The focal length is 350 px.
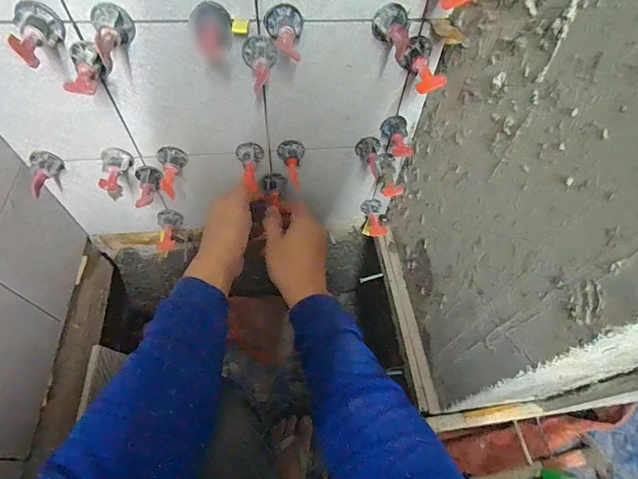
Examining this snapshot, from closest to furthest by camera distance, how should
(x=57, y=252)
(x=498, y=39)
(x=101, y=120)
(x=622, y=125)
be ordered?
1. (x=622, y=125)
2. (x=498, y=39)
3. (x=101, y=120)
4. (x=57, y=252)

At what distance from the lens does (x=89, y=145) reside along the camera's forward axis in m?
0.395

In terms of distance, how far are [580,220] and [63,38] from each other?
1.350 ft

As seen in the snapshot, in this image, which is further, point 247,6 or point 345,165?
point 345,165

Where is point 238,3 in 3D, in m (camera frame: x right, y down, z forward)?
(-0.067, -0.196, 0.294)

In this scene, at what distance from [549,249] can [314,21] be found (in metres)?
0.267

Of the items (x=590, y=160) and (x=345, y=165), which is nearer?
(x=590, y=160)

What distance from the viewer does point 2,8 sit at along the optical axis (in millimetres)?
275

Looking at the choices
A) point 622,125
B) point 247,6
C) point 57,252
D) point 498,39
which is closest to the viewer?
point 622,125

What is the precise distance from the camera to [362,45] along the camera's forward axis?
0.337 meters

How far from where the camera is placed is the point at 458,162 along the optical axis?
13.46 inches

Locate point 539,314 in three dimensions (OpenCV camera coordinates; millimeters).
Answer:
(153, 52, 245)

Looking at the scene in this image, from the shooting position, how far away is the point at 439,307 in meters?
0.407

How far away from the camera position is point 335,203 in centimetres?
54.1

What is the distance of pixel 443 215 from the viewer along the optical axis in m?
0.383

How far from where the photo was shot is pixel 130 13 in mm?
289

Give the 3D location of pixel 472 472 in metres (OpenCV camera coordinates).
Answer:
(0.305, 0.461, 0.700)

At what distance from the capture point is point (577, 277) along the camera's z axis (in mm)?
211

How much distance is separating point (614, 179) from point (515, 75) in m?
0.112

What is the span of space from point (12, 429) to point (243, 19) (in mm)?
452

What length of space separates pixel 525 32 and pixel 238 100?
0.261 metres

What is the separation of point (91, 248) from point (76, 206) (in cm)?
8.5
